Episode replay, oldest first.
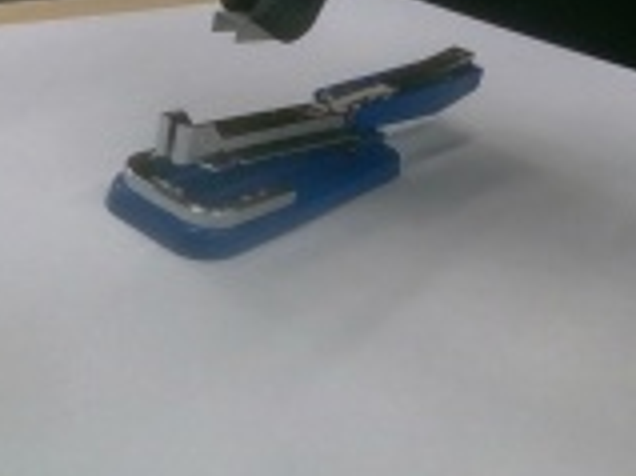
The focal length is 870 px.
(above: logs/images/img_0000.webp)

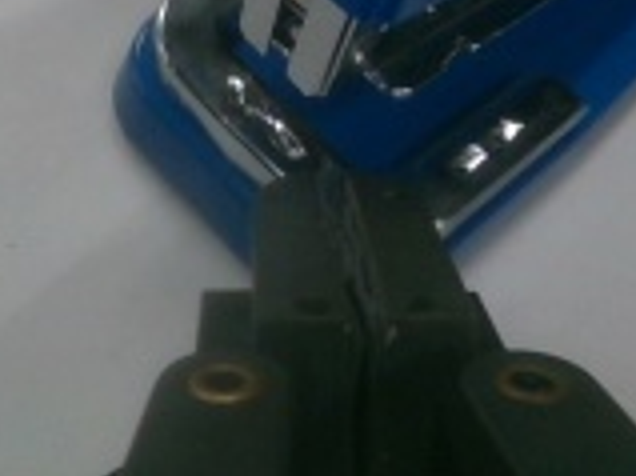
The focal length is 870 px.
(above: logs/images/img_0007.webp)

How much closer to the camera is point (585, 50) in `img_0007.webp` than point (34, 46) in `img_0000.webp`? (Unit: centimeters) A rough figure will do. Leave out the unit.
31
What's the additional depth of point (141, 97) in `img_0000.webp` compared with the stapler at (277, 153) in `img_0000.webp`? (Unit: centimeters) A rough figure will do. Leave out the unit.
8
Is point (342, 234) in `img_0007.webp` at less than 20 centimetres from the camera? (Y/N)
Y
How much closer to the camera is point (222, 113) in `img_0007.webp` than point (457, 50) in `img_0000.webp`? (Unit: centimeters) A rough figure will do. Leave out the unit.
33
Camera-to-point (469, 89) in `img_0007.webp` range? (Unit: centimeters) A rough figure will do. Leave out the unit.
12
